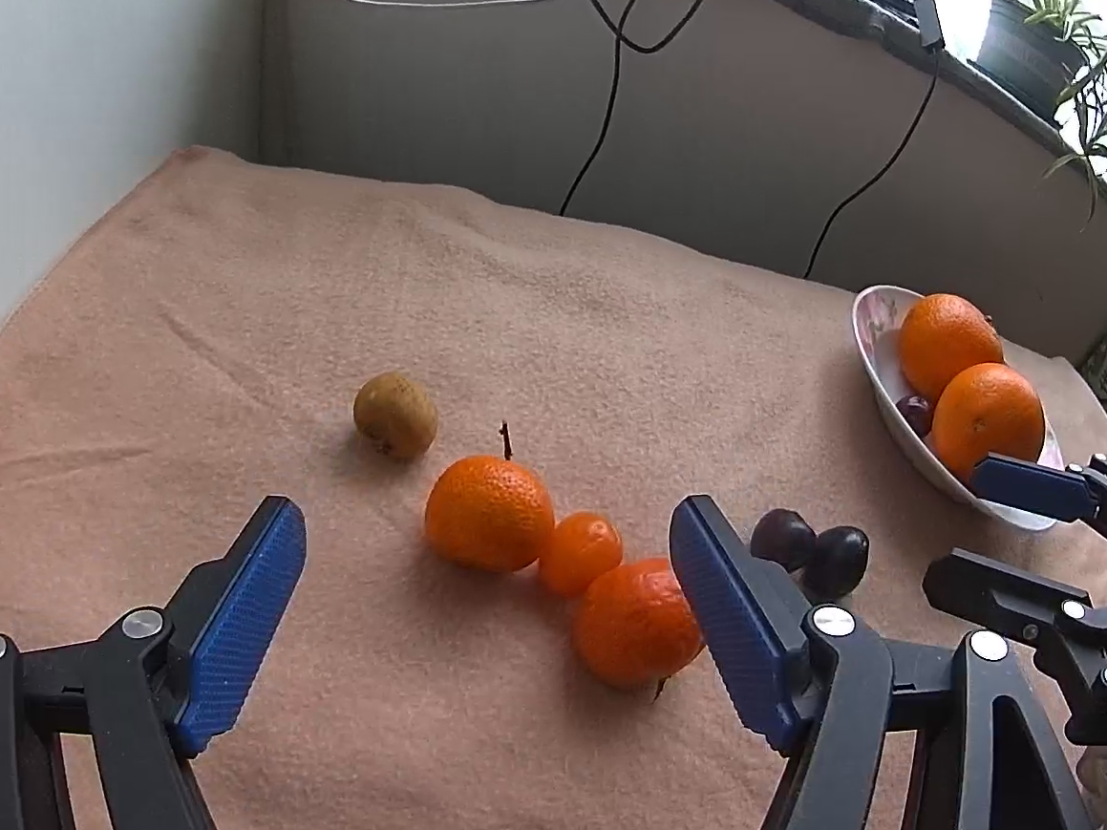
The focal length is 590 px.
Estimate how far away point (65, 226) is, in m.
0.215
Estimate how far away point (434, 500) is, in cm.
16.3
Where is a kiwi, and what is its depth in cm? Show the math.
Location: (395, 415)
Edges: (363, 385), (430, 446)
Size in the image = sqrt((430 - 363)**2 + (446 - 385)**2) = 91 px
Physical size ~ 3.0 cm
Distance = focal length * physical size / size in the image = 590 * 3.0 / 91 = 19.5 cm
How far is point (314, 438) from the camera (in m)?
0.193
